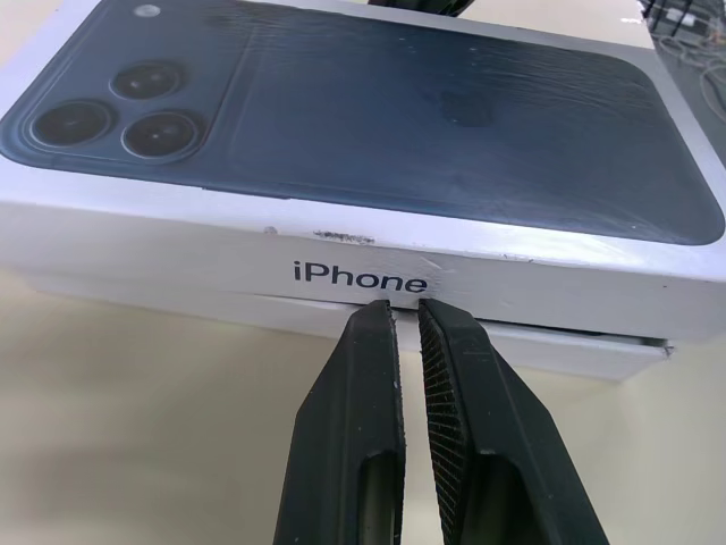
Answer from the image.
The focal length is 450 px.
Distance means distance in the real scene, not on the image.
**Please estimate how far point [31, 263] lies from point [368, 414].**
Around 95mm, point to point.

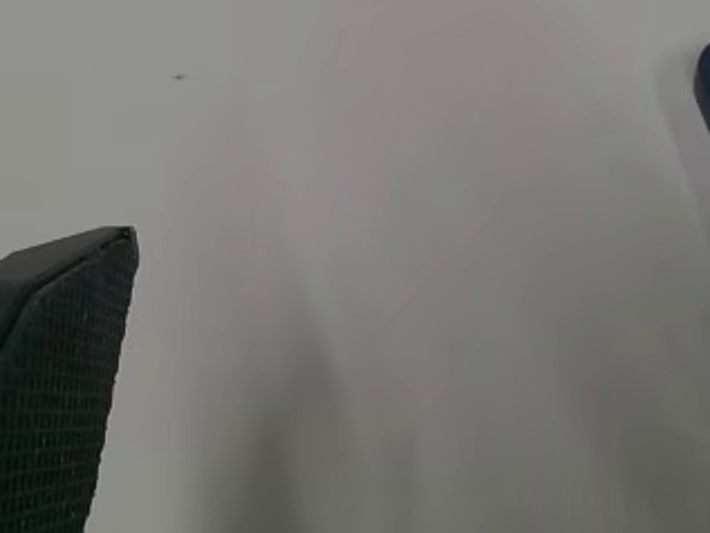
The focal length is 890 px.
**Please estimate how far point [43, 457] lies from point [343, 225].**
Around 103mm, point to point.

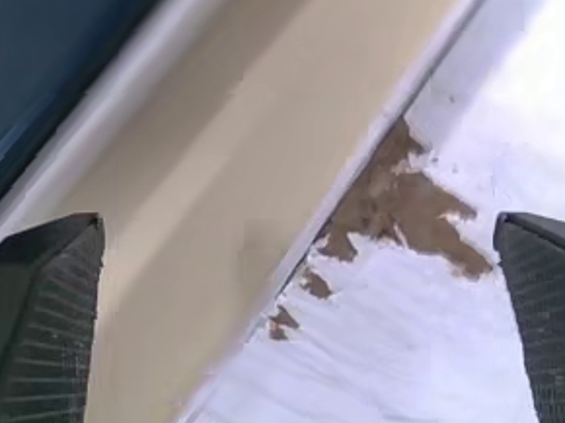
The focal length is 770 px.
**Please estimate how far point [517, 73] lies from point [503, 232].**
Around 84mm, point to point.

